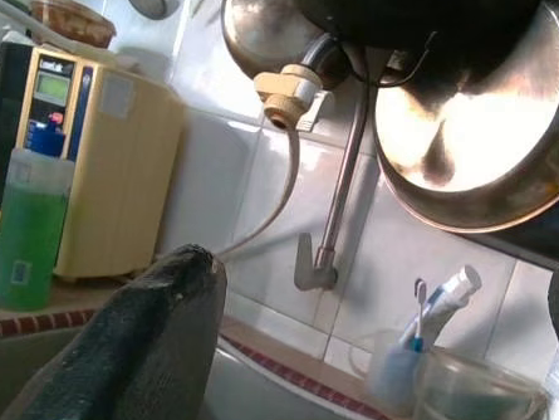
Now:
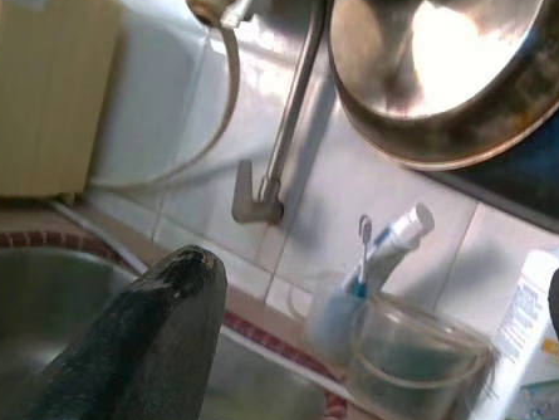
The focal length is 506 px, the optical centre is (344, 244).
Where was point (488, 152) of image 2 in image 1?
[525, 217]
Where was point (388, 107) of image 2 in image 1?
[432, 183]
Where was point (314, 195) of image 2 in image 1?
[365, 261]
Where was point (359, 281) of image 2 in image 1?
[416, 336]
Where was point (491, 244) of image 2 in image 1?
[532, 297]
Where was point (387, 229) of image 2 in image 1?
[439, 289]
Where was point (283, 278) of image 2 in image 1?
[340, 338]
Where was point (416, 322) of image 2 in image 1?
[473, 370]
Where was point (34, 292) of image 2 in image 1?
hidden
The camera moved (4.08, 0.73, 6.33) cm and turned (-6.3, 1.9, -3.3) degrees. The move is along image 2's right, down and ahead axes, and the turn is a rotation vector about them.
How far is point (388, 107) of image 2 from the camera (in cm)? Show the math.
Same point in image 1: (432, 183)
Lens distortion: small
With the camera's turn undone = (432, 183) rotated by (6.3, -1.9, 3.3) degrees = (421, 131)
Parallax in x = 421 - 388 = 33 px
Pixels from centre = 421 - 344 = 77 px
Depth = (focal length * move right - pixels from centre * move ahead) / parallax = (506 * 4.08 - 77 * 6.33) / 33 = (2064.48 - 487.41) / 33 = 1577.07 / 33 = 47.8 cm
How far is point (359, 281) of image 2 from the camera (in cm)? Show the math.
Same point in image 1: (416, 336)
Lens distortion: small
With the camera's turn undone = (416, 336) rotated by (6.3, -1.9, 3.3) degrees = (394, 283)
Parallax in x = 394 - 359 = 35 px
Pixels from centre = 394 - 344 = 50 px
Depth = (focal length * move right - pixels from centre * move ahead) / parallax = (506 * 4.08 - 50 * 6.33) / 35 = (2064.48 - 316.5) / 35 = 1747.98 / 35 = 49.9 cm
